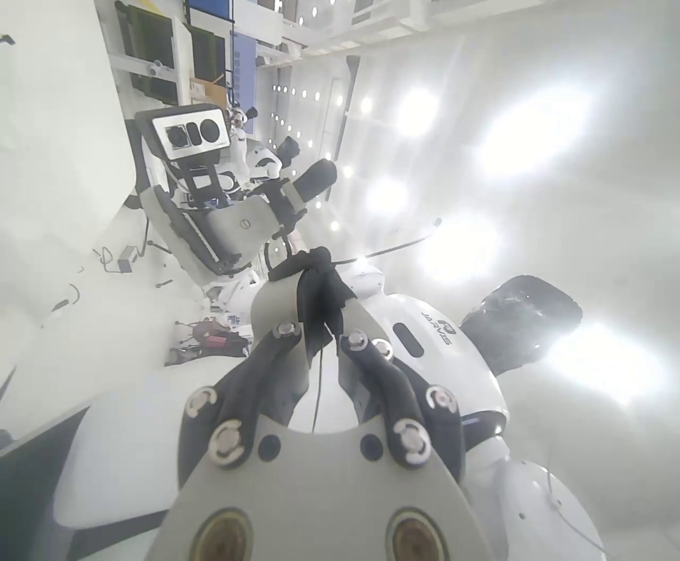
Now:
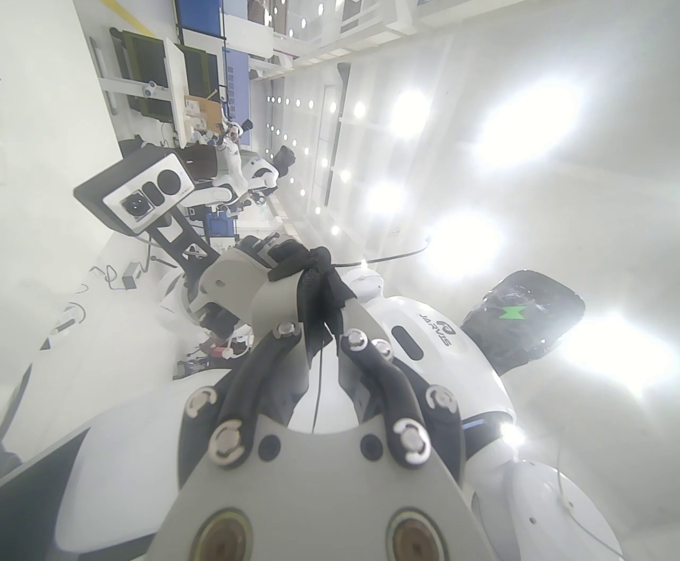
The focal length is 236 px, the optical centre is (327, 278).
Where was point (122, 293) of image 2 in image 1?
[118, 276]
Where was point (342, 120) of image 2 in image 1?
[348, 115]
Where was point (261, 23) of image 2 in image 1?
[271, 9]
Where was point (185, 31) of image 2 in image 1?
[192, 10]
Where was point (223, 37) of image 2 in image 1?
[231, 20]
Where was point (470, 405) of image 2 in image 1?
[467, 403]
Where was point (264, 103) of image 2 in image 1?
[269, 91]
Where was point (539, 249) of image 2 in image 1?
[535, 256]
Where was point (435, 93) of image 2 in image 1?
[444, 93]
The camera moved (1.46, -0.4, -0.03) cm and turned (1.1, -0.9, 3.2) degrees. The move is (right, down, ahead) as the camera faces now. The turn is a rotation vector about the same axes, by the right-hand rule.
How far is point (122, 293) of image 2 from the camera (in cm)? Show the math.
Same point in image 1: (118, 276)
Lens distortion: small
Corrected for the turn = (118, 276) rotated by (-1.1, 0.9, -3.2) degrees = (125, 292)
Disparity in x = 125 - 122 = 3 px, too small to triangulate
Estimated depth: about 186.3 cm
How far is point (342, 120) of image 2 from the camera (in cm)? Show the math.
Same point in image 1: (348, 115)
Lens distortion: small
Corrected for the turn = (348, 115) rotated by (-1.1, 0.9, -3.2) degrees = (343, 120)
Disparity in x = 343 - 342 = 1 px, too small to triangulate
Estimated depth: about 554.8 cm
